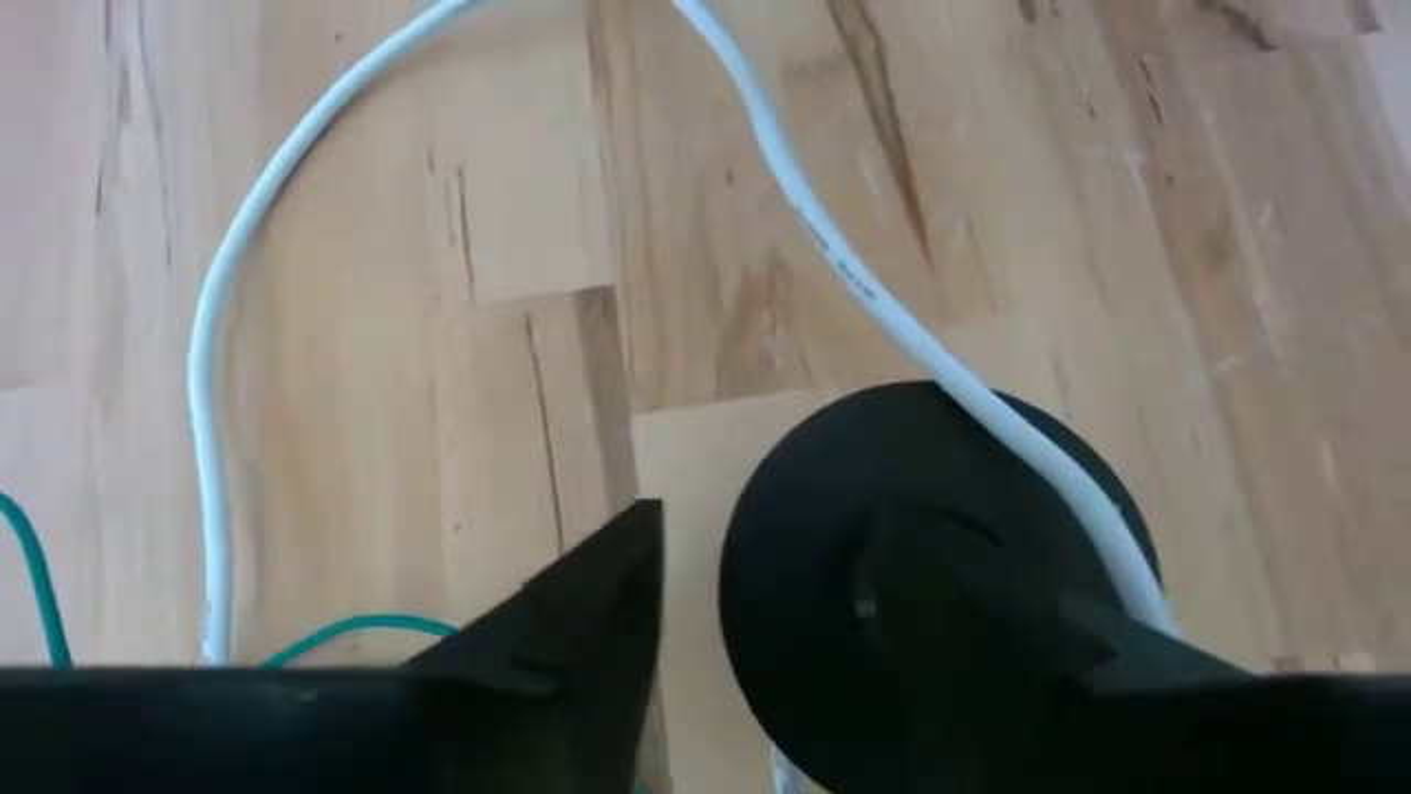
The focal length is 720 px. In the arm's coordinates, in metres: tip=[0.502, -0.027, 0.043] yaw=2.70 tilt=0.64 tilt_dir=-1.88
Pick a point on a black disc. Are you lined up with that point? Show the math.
Black disc: pixel (889, 448)
Going straight down, the gripper lands at: (777, 531)
Gap right in the image ≈ 0.018 m
Gap up in the image ≈ 0.013 m
Image right, in the arm's axes = (cos(yaw), sin(yaw)) = (cos(2.70), sin(2.70)) = (-0.904, 0.427)
Image up, in the arm's axes = (-sin(yaw), cos(yaw)) = (-0.427, -0.904)
Move = gap right × image right + gap up × image up = 0.018 × (-0.904, 0.427) + 0.013 × (-0.427, -0.904) = (-0.022, -0.004) m
Goal = tip + move = (0.502, -0.027) + (-0.022, -0.004) = (0.480, -0.031) m
Distance to move = √((-0.022)² + (-0.004)²) = 0.022 m
Lined up (within 0.02 m)? 0.022 ≥ 0.02, so no
